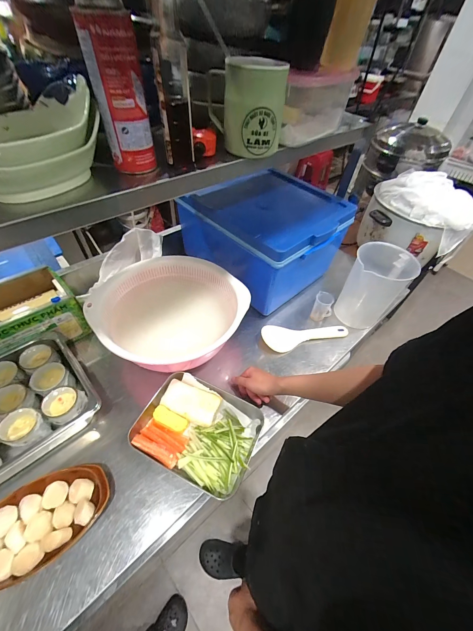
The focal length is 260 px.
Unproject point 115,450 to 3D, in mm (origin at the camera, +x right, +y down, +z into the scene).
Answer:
(-263, 298, 539)

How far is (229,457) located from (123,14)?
2.215ft

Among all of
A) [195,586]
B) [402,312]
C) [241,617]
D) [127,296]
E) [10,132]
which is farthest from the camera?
[402,312]

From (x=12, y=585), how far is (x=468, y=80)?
9.260ft

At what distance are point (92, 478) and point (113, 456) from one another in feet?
0.178

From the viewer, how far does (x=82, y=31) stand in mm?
321

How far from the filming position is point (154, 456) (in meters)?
0.502

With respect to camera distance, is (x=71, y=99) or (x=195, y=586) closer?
(x=71, y=99)

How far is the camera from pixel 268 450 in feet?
4.450

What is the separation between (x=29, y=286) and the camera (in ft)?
2.269

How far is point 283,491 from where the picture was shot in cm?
32.7

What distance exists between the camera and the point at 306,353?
739 millimetres

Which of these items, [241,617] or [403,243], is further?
[403,243]

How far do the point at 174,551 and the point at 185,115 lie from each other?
4.913 ft

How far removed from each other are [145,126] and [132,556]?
71.2 centimetres

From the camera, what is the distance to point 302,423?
1.372 m

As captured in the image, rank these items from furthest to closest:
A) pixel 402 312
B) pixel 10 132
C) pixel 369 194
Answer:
pixel 402 312
pixel 369 194
pixel 10 132

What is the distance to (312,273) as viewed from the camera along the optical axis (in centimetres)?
96.0

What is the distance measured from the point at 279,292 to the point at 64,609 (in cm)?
91.8

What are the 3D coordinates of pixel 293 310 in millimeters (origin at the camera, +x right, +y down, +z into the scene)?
(189, -10, 844)

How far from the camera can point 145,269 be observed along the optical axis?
0.731m

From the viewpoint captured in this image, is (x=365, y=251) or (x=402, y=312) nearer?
(x=365, y=251)

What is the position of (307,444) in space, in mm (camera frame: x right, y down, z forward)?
(94, 169, 320)
